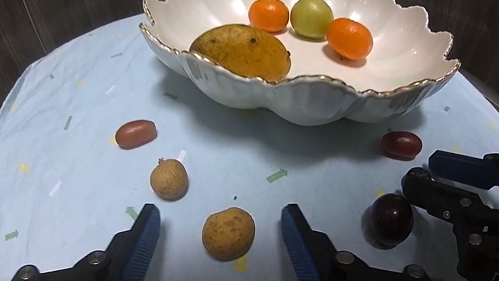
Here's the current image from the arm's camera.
Q1. Which object has less sideways clearance from the picture's right border, the tan round fruit seen at [227, 233] or the plum?
A1. the plum

Q2. Measuring in pixels up from the bottom edge of the photo, is the mango at a lesser height than the plum?
A2. no

Q3. A crop window starts centred on the image; to move it farther from the plum, should it slide left or right?
A3. left

Q4. Which image direction, right or left, takes a centred tool toward the cloth seen at [78, 110]?
A4. left

Q5. Which is nearer to bumping into the bottom border of the picture: the mango or the tan round fruit seen at [227, 233]?
A5. the tan round fruit

